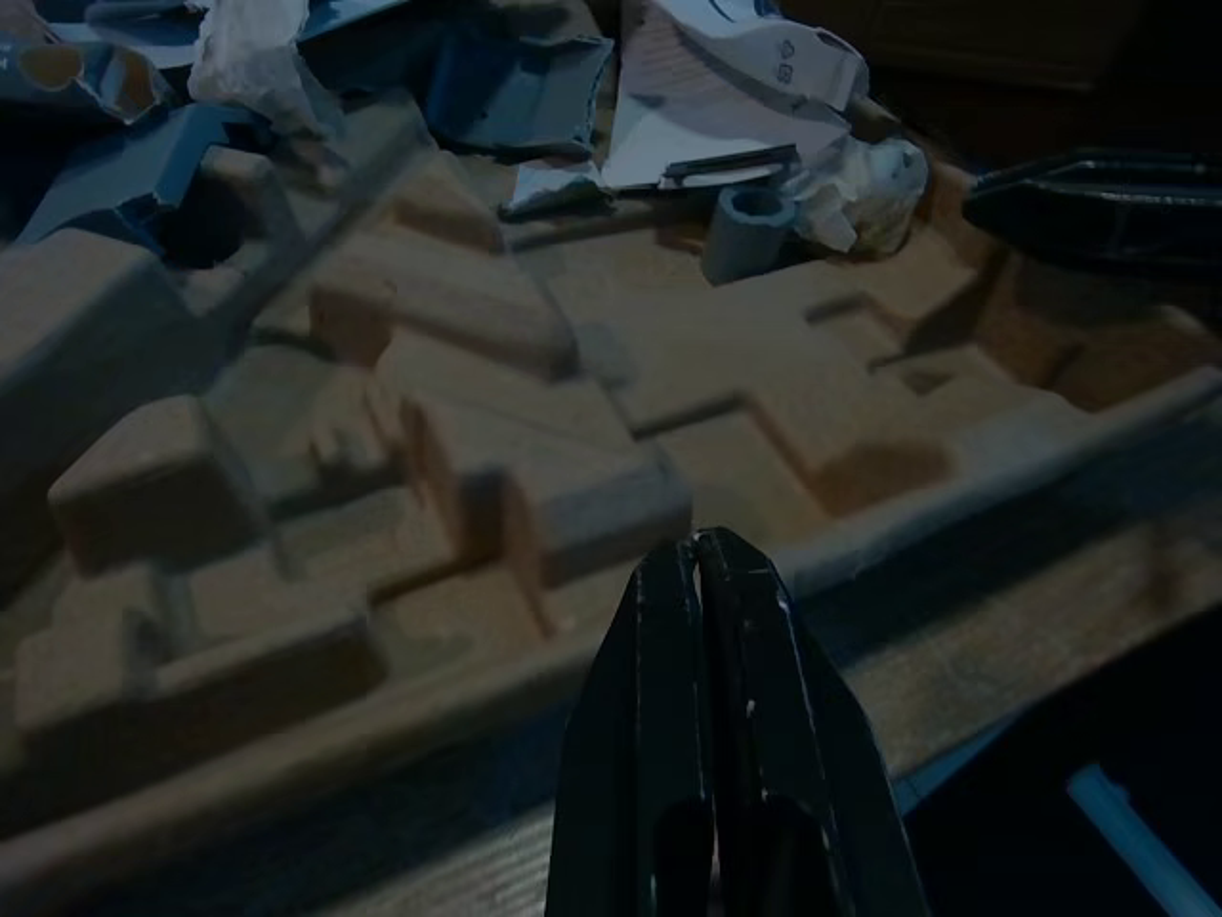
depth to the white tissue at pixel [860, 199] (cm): 27.2
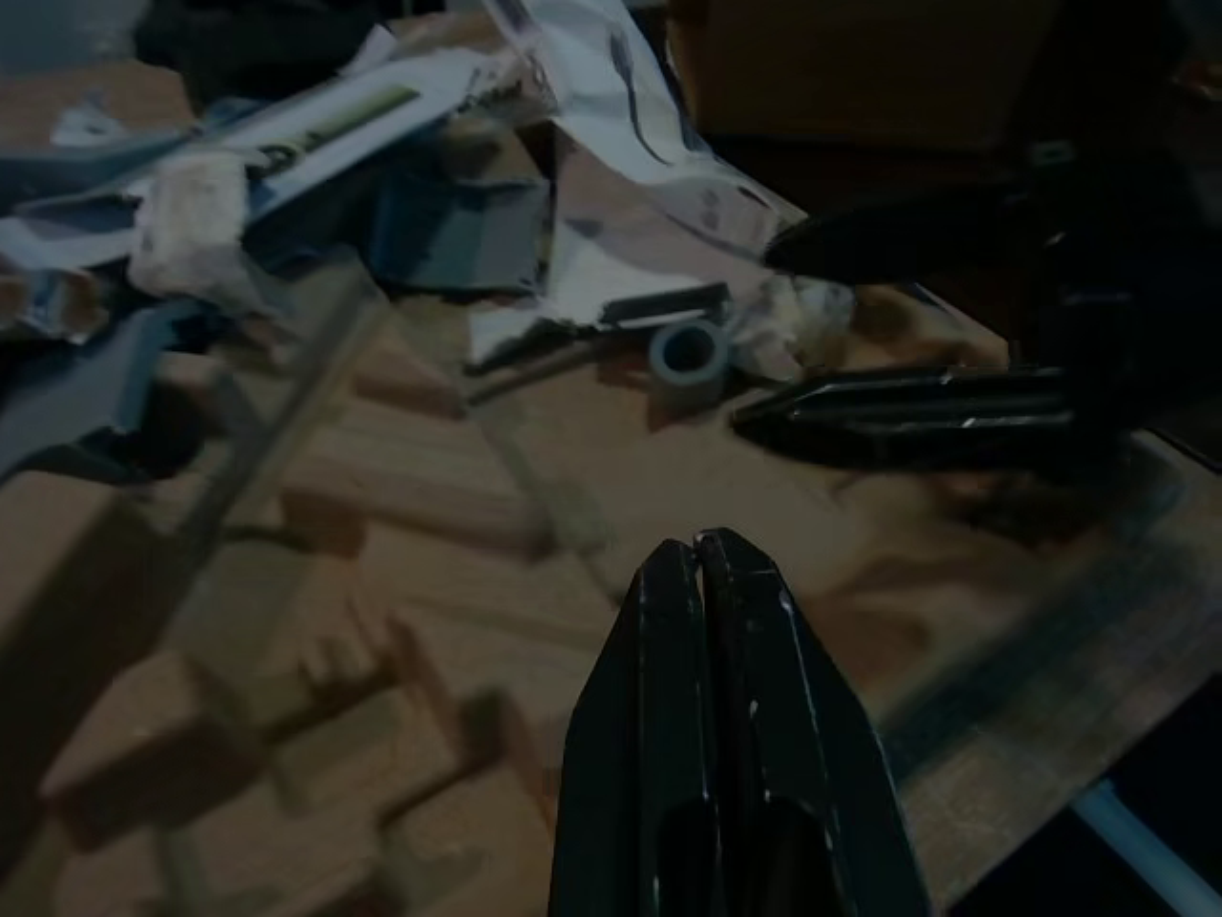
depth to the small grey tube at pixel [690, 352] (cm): 28.6
